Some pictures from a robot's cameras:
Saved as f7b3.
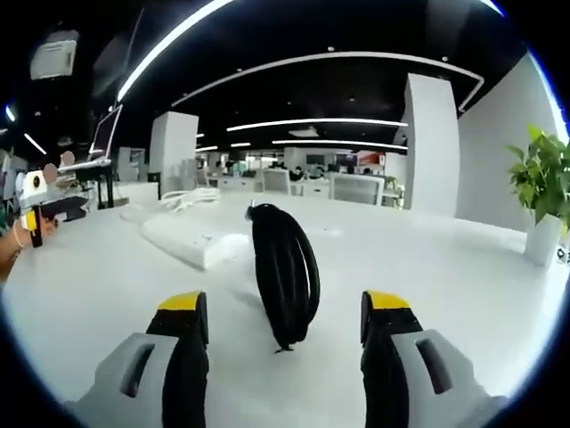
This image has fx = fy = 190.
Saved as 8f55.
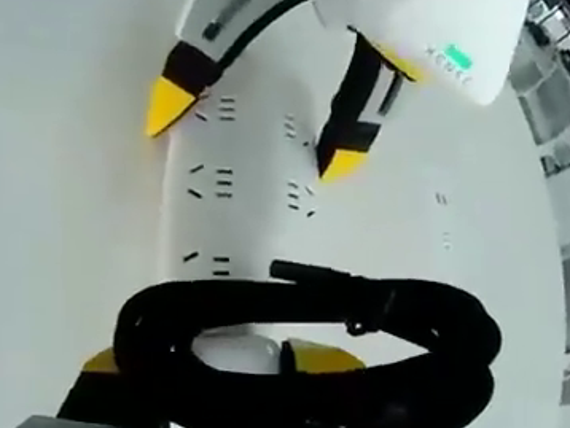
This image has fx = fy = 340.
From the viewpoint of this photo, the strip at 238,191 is 0.173 m away.
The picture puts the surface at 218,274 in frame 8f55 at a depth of 0.156 m.
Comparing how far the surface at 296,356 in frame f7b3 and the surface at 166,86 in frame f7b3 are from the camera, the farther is the surface at 166,86 in frame f7b3.
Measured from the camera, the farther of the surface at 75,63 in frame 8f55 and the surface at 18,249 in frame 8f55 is the surface at 75,63 in frame 8f55.
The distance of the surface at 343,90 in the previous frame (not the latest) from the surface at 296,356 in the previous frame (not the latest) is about 3.964 m.
